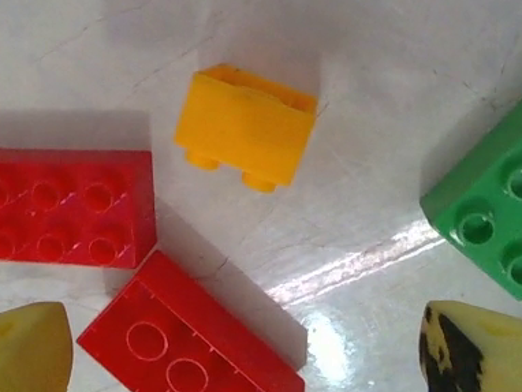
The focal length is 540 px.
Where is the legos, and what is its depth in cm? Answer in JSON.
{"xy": [44, 205], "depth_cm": 15.5}
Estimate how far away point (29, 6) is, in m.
0.167
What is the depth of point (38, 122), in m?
0.174
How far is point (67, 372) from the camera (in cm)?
9.3
